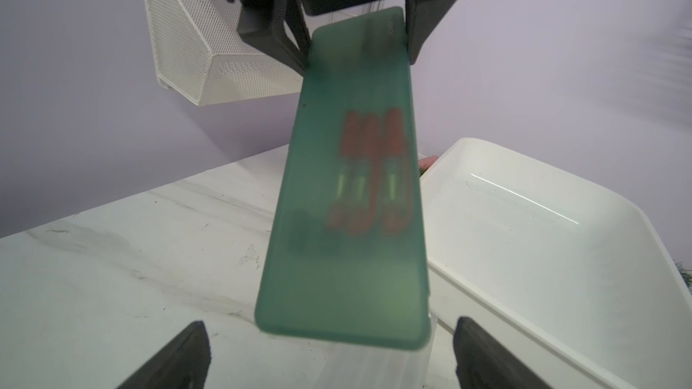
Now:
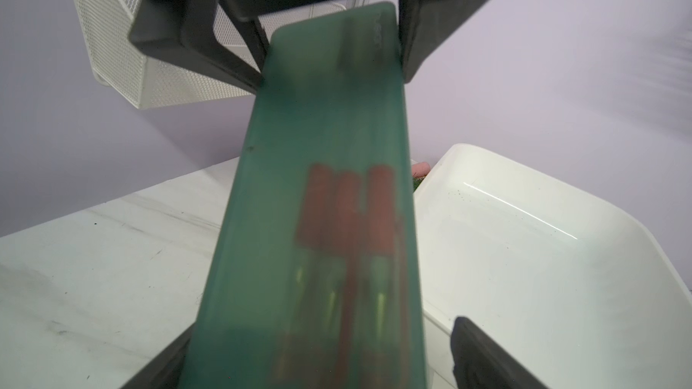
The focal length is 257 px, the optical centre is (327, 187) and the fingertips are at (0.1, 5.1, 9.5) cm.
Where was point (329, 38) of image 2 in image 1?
[355, 33]
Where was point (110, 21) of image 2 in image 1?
[179, 34]
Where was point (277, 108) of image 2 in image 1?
[319, 81]
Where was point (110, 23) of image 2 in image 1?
[178, 36]
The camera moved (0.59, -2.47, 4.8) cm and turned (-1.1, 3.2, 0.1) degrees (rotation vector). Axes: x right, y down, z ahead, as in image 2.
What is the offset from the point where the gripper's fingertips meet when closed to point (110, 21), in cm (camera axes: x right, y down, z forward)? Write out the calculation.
Same point in image 1: (179, 34)
Lens distortion: small
With the camera's turn undone = (179, 34) rotated by (1.1, -3.2, -0.1) degrees = (157, 22)
Shift in x = 157 - 110 = 47 px
Pixels from centre = 157 - 327 = -170 px
Depth = (focal length × move right - pixels from centre × move ahead) / shift = (257 × 0.59 - (-170) × 4.8) / 47 = (151.63 - (-816)) / 47 = 967.63 / 47 = 20.6 cm
Right of the camera ≈ -17.5 cm
Down from the camera ≈ -12.4 cm
From the fingertips = (right, down, depth) - fingertips = (-17.5, -12.4, 20.6) - (0.1, 5.1, 9.5) = (-17.6, -17.5, 11.1) cm
Between the fingers? no
